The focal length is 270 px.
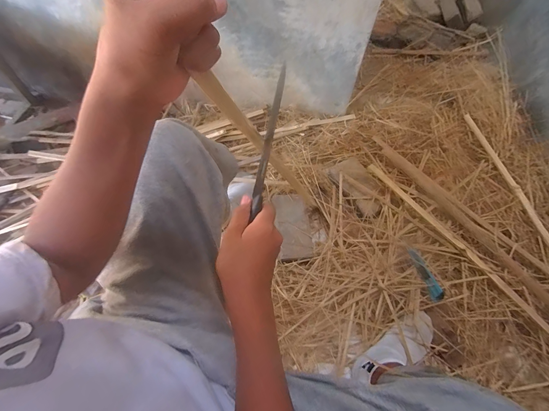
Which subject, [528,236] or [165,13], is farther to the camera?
[528,236]

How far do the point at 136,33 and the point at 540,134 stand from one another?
4.115 ft

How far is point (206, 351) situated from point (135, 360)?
8.4 centimetres

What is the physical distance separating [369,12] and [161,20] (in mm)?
735

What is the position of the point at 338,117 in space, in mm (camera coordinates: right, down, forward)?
(237, -328, 1007)

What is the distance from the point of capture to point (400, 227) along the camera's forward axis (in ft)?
2.624

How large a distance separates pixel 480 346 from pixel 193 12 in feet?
2.930

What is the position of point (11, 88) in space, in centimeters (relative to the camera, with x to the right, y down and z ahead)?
(-100.5, -44.9, 104.0)

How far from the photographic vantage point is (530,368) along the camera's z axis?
0.667m

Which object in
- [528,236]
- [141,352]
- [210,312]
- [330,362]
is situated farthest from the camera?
[528,236]

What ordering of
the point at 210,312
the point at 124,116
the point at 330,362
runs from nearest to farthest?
the point at 124,116 → the point at 210,312 → the point at 330,362

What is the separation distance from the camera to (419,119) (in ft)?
3.202

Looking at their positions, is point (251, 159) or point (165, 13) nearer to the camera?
point (165, 13)

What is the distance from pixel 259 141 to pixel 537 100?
118.3 cm

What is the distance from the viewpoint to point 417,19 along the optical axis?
1.379 m

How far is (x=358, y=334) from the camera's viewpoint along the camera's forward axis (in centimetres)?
71.3

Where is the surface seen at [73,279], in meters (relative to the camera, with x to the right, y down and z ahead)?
(-0.236, 0.087, 0.320)

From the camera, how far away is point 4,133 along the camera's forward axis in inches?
36.86

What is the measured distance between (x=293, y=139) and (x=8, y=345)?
35.01 inches

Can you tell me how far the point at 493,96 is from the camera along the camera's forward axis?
940mm

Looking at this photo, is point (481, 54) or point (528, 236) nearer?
point (528, 236)

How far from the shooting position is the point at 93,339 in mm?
287

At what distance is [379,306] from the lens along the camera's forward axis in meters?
0.690
